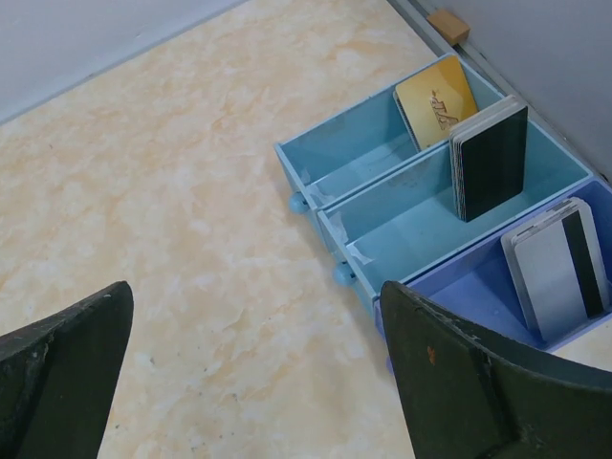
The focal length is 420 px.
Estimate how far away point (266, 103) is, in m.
0.462
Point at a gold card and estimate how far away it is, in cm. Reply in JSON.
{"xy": [434, 95], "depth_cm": 33.1}
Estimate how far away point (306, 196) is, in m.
0.310
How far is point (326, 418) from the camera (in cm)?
31.4
